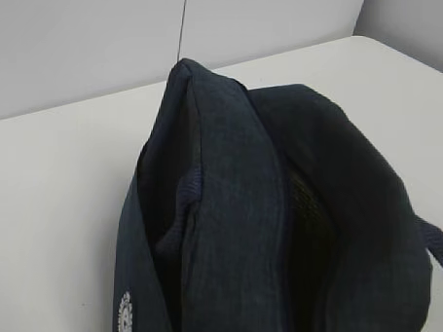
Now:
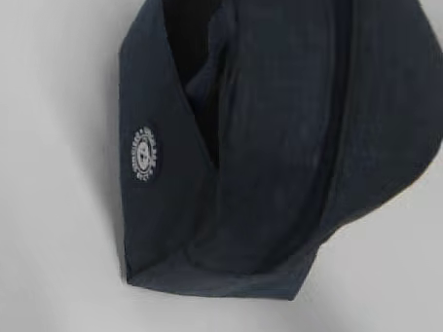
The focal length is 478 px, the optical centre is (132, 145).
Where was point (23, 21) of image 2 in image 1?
[24, 210]
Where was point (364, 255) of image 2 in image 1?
out of view
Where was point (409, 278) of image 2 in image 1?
out of view
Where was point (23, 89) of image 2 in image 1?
[22, 275]
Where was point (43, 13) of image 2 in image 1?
[43, 200]
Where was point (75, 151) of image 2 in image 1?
out of view
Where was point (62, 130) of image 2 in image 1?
[60, 316]
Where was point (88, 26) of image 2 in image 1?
[85, 208]
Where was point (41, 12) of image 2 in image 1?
[41, 199]
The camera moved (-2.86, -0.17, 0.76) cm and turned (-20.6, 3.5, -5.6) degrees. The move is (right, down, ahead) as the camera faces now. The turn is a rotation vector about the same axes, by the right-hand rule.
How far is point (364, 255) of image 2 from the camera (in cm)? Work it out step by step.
Same point in image 1: out of view, so can't triangulate
Depth ≈ 37.2 cm
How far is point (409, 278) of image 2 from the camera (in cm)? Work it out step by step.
Same point in image 1: out of view, so can't triangulate
Depth ≈ 36.9 cm
